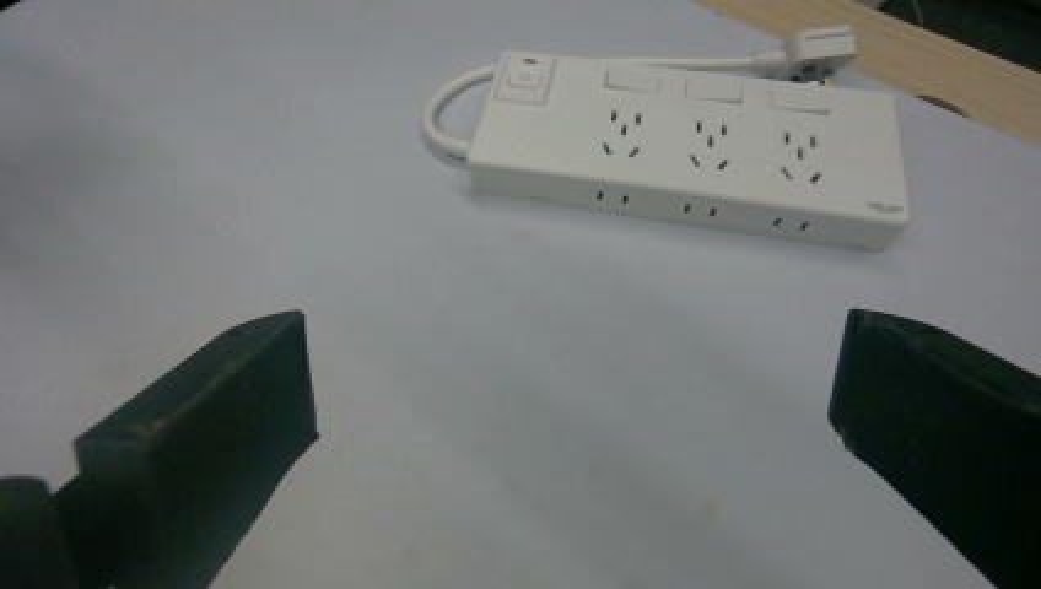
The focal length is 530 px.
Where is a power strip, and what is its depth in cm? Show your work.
Location: (713, 150)
Edges: (479, 121), (902, 174)
Span in pixels = sqrt((902 - 479)**2 + (174 - 121)**2) = 426 px
Actual span ~ 21.0 cm
Depth = focal length * actual span / span in pixels = 530 * 21.0 / 426 = 26.1 cm
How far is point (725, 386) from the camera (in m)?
0.234
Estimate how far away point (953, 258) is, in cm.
25.8
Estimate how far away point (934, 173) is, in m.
0.283
